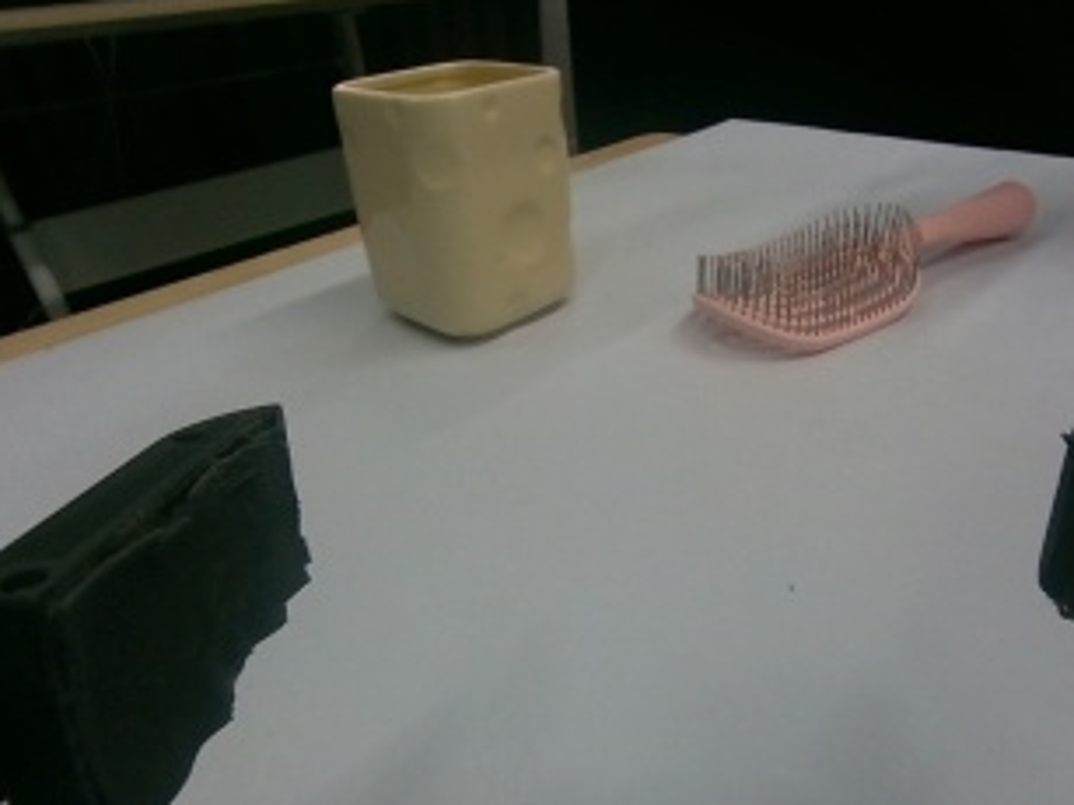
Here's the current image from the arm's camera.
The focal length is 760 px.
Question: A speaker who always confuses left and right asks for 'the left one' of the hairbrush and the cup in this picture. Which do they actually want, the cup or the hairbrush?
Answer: The hairbrush

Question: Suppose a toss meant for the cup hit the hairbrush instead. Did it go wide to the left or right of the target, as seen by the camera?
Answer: Right

